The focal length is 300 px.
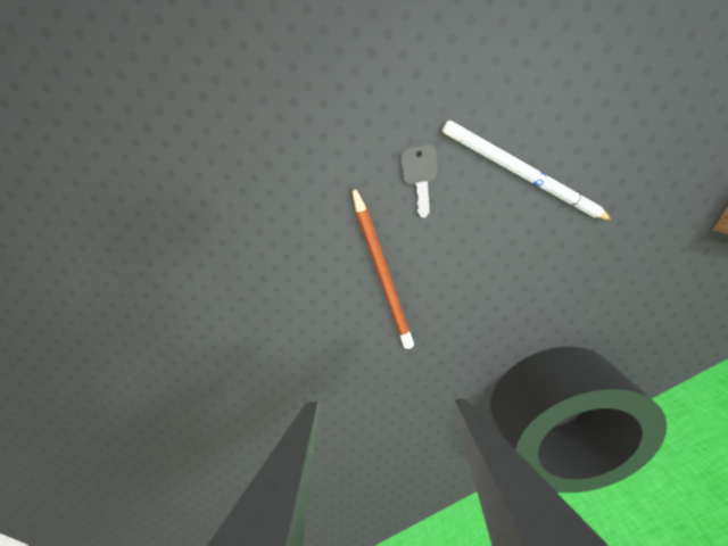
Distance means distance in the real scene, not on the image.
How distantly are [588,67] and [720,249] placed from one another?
0.17 m

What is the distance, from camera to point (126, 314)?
23.5 centimetres

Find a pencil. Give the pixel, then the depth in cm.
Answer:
[381,269], 21.5 cm

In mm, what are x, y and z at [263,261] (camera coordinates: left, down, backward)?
(72, -9, -219)

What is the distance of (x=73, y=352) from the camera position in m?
0.25

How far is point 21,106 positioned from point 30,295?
5.23 inches

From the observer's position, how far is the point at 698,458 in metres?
0.41

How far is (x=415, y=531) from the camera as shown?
0.61 m

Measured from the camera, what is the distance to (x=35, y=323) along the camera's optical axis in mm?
237

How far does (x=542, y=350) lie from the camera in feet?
0.83

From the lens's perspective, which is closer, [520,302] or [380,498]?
[520,302]

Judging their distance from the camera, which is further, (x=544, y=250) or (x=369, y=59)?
(x=544, y=250)

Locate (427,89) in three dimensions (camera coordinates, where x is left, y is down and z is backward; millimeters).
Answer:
(-37, -108, -179)

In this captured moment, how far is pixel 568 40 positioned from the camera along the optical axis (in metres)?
0.17

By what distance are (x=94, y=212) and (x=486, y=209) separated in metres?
0.26

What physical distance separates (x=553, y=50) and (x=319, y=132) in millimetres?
141

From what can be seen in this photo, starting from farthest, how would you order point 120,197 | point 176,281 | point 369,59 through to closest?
1. point 176,281
2. point 120,197
3. point 369,59

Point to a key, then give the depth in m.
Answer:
[420,172], 0.194 m

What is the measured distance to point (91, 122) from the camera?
0.603 feet
